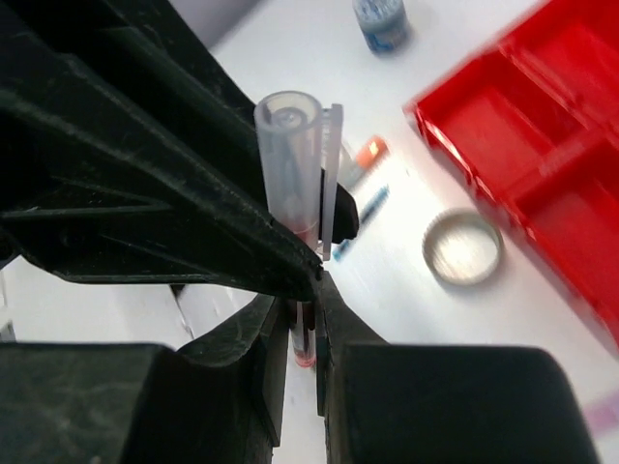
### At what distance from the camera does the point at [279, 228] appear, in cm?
8.8cm.

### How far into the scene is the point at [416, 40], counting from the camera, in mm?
561mm.

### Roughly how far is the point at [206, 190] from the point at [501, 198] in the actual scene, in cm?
38.2cm.

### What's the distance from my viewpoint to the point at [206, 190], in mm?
82mm.

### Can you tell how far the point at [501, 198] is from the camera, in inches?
15.6in.

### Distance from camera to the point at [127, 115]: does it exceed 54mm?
Yes.

